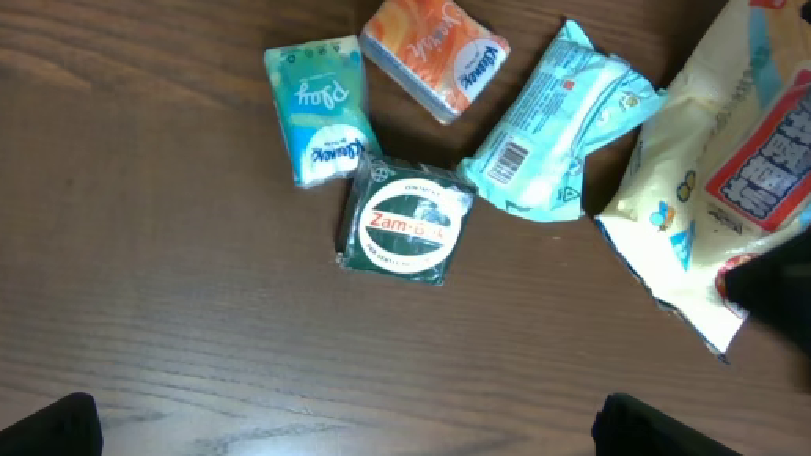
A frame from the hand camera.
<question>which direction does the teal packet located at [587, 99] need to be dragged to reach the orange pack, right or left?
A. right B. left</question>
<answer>B</answer>
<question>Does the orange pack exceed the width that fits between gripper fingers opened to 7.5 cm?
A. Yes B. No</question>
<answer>B</answer>
